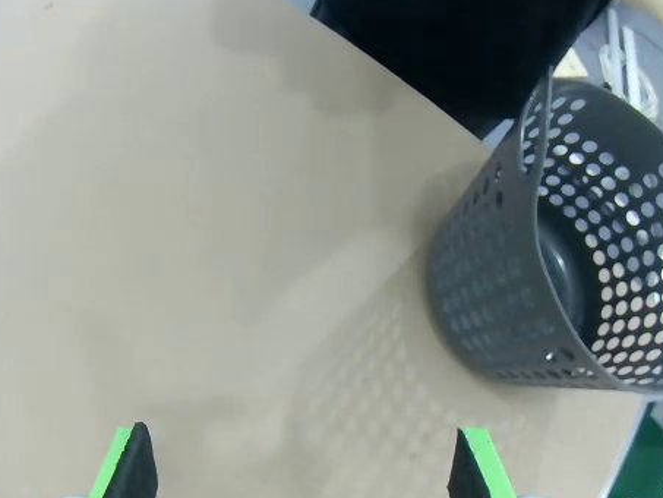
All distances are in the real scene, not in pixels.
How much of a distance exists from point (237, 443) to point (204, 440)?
0.03 meters

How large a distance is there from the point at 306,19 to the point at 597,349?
485mm

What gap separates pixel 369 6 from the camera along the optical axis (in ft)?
1.97

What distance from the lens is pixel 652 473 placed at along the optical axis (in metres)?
1.38

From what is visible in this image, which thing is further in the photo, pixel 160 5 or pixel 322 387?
pixel 160 5

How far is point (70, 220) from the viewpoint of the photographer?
17.26 inches

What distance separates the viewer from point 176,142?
48.9cm

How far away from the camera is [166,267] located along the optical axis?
448mm

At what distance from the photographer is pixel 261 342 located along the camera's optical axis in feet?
1.47

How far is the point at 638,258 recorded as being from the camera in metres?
0.47

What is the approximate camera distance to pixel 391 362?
1.556 feet

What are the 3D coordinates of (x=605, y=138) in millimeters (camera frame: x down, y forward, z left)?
(-104, 434, -250)

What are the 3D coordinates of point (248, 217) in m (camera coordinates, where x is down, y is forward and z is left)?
(-0.029, 0.483, 0.076)

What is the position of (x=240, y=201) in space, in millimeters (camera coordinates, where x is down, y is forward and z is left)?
(-45, 486, 84)

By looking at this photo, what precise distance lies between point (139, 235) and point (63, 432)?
185mm

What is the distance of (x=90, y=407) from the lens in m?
0.39

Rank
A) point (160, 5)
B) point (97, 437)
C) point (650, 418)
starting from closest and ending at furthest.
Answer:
point (97, 437) < point (160, 5) < point (650, 418)

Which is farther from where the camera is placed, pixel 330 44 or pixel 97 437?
pixel 330 44

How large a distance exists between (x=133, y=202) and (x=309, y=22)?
295 millimetres

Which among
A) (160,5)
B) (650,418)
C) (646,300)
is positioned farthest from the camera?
(650,418)

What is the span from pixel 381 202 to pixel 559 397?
27.8 centimetres

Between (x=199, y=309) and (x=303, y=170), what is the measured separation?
0.17 m

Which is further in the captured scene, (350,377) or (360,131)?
(360,131)
